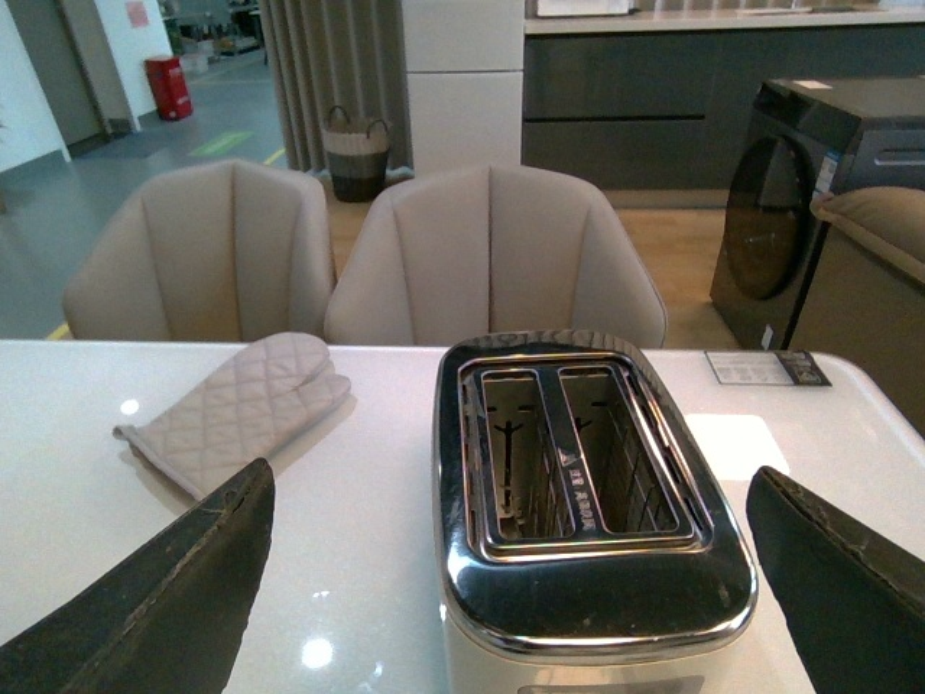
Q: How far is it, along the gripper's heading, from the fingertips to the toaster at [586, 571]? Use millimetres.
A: Ignoring sideways offset, the toaster at [586, 571] is ahead of the fingertips along the tool axis by 105 mm.
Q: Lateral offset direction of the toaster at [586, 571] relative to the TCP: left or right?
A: To center on the toaster at [586, 571], the arm must translate right.
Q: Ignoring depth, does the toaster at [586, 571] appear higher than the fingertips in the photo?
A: No.
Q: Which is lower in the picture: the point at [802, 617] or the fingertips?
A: In the picture, the point at [802, 617] appears lower than the fingertips.
